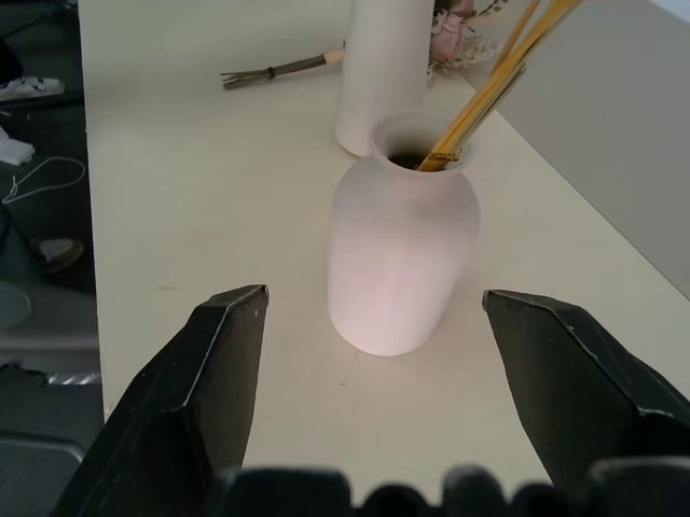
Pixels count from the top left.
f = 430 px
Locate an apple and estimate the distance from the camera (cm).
I don't see any apple in this image.

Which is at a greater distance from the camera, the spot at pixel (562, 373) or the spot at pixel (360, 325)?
the spot at pixel (360, 325)

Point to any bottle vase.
(401, 248)

